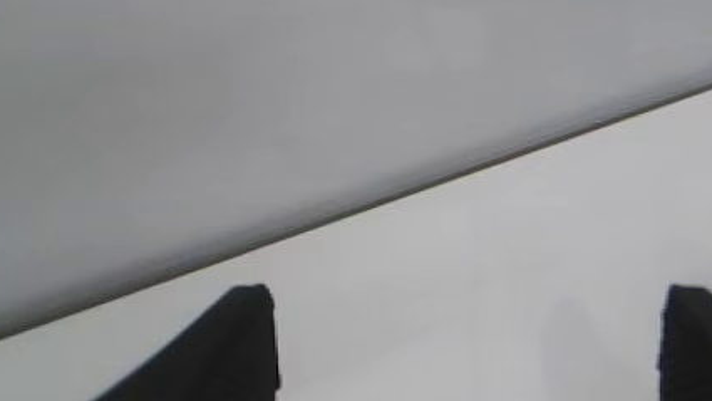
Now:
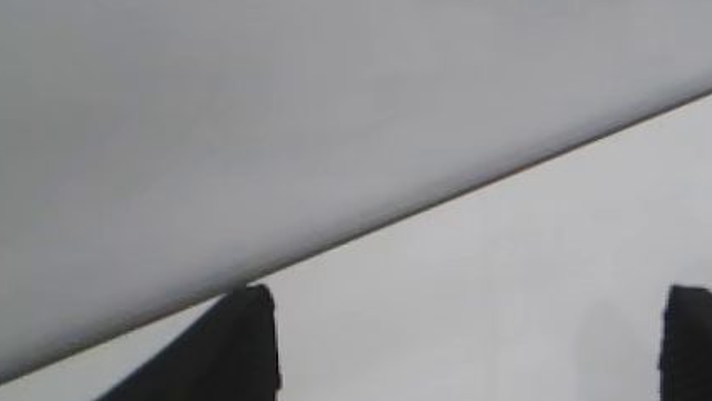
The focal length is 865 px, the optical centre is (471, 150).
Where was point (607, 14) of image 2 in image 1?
[619, 0]
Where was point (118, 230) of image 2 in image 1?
[105, 195]
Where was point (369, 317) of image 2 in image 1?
[360, 298]
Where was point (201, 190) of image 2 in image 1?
[194, 158]
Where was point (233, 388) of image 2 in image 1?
on the gripper
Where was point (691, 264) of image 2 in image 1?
[683, 261]
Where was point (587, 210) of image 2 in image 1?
[587, 200]
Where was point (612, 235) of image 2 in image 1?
[611, 227]
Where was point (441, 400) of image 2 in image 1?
[431, 385]
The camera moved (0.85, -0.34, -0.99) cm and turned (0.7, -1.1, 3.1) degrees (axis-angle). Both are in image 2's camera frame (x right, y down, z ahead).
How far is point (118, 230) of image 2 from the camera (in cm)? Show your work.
Match in image 1: (105, 195)
Lens distortion: small
With the camera's turn undone = (105, 195) rotated by (-0.7, 1.1, -3.1) degrees = (127, 224)
Shift in x = 127 - 118 = 9 px, too small to triangulate
Estimated depth ≈ 37.7 cm
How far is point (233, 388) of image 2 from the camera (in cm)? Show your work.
Match in image 1: it moves with the camera, so can't triangulate
Estimated depth ≈ 10.2 cm
